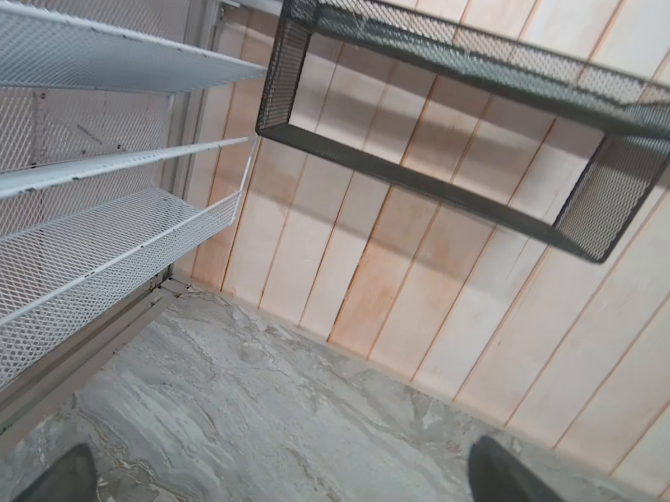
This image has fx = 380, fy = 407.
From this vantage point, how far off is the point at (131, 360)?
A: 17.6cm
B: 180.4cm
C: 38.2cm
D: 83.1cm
C
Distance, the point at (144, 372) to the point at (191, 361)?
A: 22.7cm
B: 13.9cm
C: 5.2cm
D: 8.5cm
C
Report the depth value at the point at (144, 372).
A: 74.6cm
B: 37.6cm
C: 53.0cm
B
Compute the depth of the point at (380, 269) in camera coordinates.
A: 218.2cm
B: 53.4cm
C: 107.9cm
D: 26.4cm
B
